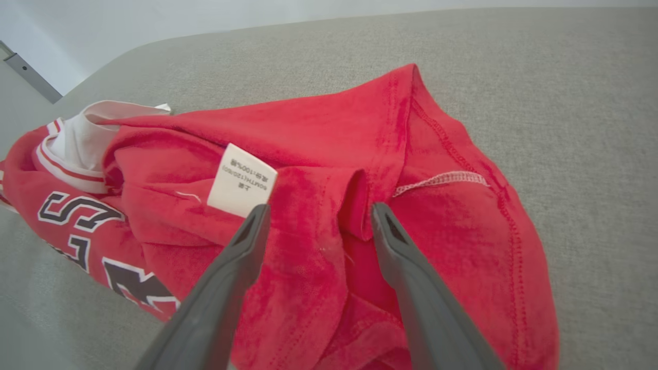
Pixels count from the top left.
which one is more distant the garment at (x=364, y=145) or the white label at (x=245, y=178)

garment

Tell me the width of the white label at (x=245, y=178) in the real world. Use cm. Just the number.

2.6

